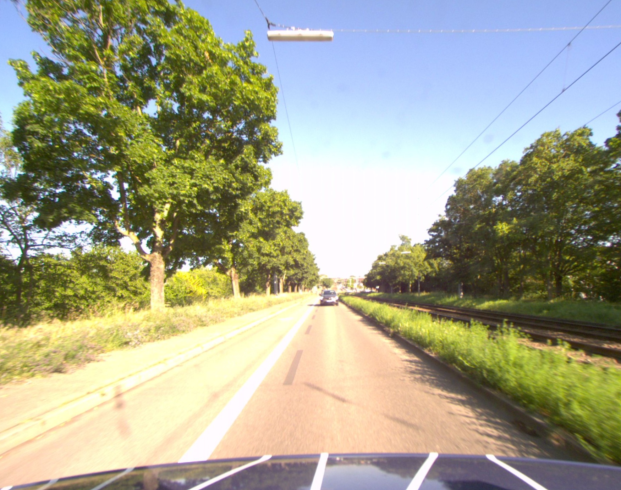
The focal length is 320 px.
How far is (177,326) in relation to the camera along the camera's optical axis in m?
10.8

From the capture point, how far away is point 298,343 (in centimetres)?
991

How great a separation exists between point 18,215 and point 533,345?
20287 millimetres

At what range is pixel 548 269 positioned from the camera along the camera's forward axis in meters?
23.9

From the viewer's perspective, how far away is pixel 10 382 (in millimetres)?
5312

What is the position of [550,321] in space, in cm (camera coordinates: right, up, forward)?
(1049, -333, 1329)

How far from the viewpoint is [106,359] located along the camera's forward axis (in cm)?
763

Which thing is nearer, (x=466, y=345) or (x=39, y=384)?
(x=39, y=384)

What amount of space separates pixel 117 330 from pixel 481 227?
1089 inches

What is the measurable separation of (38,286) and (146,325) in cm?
696

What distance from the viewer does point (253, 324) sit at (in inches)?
597

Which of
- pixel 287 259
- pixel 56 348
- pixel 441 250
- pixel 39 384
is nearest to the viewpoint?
pixel 39 384

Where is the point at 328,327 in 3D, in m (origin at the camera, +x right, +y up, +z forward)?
(0.78, -3.59, 13.57)

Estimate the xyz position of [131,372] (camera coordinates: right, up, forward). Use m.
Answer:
(-3.61, -2.60, 6.39)

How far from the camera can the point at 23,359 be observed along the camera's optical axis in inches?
209

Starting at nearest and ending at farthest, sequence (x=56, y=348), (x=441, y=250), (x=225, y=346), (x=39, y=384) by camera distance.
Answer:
(x=39, y=384) → (x=56, y=348) → (x=225, y=346) → (x=441, y=250)

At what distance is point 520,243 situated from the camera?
2598cm

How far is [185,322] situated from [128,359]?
447cm

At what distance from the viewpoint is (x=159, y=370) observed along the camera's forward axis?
6635mm

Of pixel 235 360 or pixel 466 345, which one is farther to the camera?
pixel 235 360

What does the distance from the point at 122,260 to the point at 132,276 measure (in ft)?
10.7

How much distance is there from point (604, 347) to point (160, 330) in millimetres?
12347

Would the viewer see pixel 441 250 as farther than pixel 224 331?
Yes
